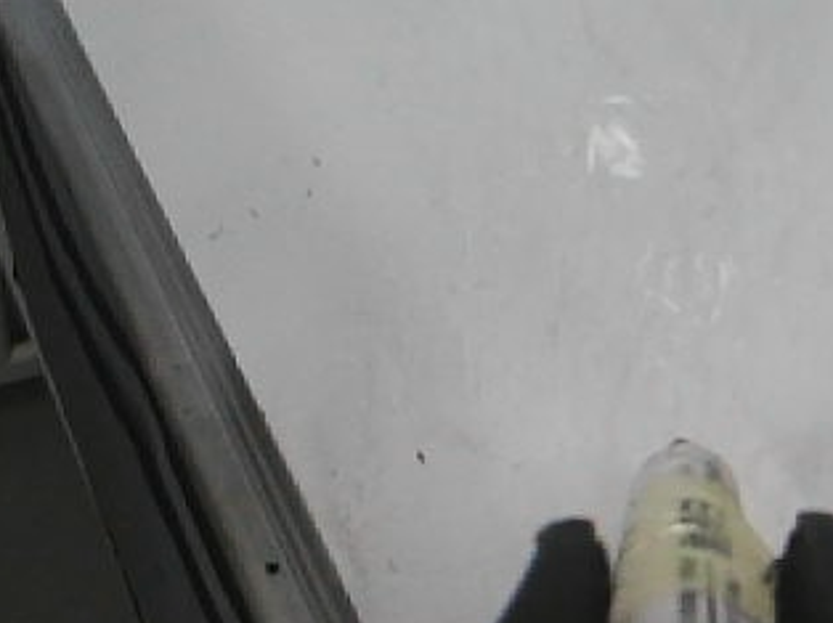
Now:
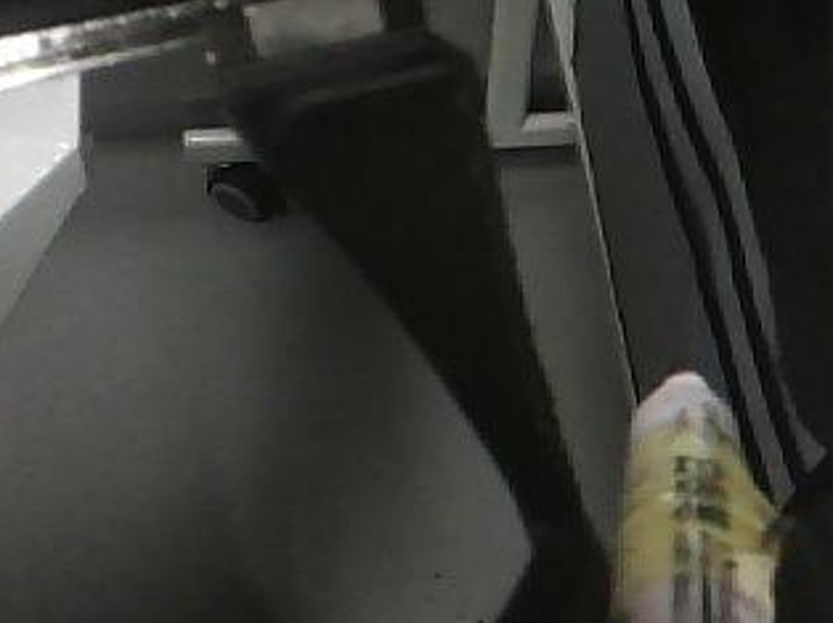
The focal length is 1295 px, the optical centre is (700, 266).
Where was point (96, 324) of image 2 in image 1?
out of view
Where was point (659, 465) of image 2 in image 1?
moved
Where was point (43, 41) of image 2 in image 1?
moved
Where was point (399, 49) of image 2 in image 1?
moved
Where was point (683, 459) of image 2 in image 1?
moved
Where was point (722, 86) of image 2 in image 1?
moved
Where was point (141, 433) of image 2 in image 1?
out of view
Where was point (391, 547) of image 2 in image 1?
out of view
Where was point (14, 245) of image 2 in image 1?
out of view
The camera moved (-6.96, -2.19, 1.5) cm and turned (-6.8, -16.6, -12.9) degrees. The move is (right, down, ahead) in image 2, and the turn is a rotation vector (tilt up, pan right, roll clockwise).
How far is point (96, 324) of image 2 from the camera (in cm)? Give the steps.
In image 1: out of view, so can't triangulate
Depth by eye ≈ 128.0 cm
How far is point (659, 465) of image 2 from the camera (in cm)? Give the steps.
In image 1: it moved, so can't triangulate
Depth by eye ≈ 13.0 cm
